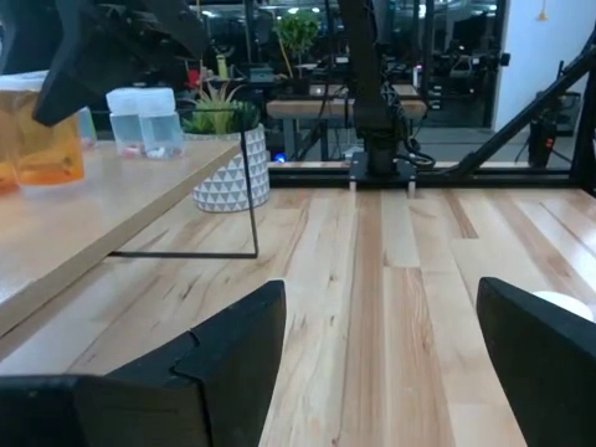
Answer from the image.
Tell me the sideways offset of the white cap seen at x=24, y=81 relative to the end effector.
21.2 centimetres to the left

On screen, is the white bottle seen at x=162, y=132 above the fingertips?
yes

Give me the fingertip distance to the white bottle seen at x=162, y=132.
33.3 centimetres

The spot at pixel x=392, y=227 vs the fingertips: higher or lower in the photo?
higher

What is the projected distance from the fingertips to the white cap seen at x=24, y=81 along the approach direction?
17.0 centimetres

